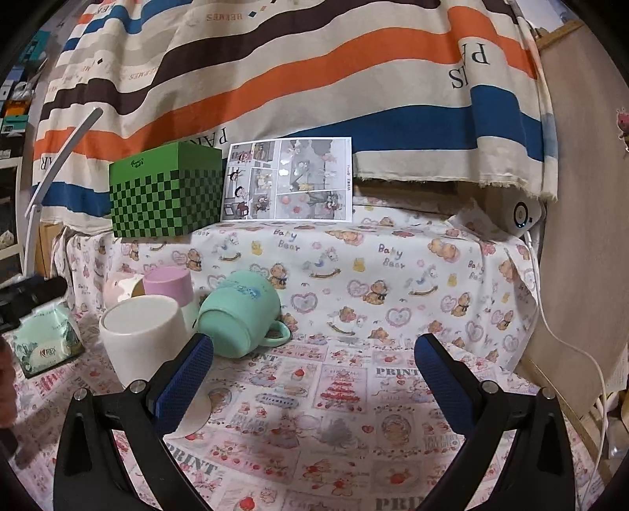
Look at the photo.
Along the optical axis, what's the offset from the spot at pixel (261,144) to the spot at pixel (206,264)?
Something like -7.1cm.
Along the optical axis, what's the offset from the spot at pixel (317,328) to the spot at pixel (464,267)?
Something like -5.6cm.
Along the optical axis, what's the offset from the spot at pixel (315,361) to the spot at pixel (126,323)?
Something like -14.8cm.
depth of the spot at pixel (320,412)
Depth: 20.2cm.
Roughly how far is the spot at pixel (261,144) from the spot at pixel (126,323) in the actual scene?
~37.9cm
